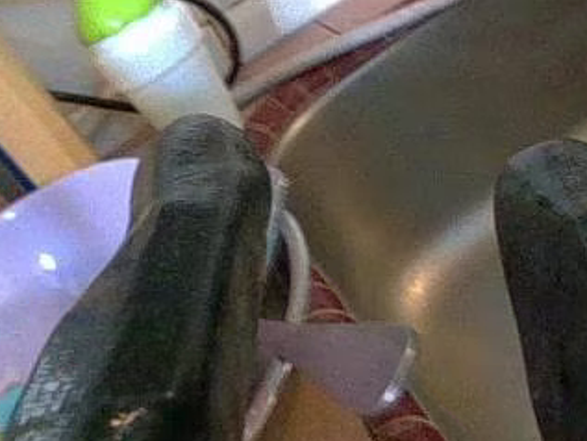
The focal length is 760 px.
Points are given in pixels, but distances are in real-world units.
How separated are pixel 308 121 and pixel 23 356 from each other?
0.659ft

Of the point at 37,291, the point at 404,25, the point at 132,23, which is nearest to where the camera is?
the point at 37,291

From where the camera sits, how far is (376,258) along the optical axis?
1.393 feet

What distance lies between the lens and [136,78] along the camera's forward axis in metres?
0.362

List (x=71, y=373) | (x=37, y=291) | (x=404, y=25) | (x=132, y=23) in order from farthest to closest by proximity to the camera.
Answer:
(x=404, y=25)
(x=132, y=23)
(x=37, y=291)
(x=71, y=373)

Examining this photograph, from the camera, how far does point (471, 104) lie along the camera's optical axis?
0.441 m

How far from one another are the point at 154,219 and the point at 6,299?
0.222 meters

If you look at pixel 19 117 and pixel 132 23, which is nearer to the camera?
pixel 19 117

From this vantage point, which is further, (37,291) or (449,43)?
(449,43)

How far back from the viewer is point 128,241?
2.96 inches

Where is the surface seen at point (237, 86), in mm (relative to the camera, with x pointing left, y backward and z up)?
(32, -428, 78)

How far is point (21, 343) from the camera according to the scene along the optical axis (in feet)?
0.875

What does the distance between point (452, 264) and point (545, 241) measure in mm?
377

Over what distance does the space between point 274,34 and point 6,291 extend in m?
0.270

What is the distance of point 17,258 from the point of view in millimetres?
284

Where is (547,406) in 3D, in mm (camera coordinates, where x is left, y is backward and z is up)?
(-30, -88, -22)

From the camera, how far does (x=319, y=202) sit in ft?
1.293

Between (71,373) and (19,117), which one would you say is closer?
(71,373)

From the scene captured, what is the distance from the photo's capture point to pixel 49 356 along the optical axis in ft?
0.214

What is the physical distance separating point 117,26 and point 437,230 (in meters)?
0.225

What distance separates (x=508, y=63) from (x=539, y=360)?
379mm

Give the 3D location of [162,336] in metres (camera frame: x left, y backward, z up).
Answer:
(0.011, -0.064, -0.009)

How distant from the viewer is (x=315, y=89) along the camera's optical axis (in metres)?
0.417
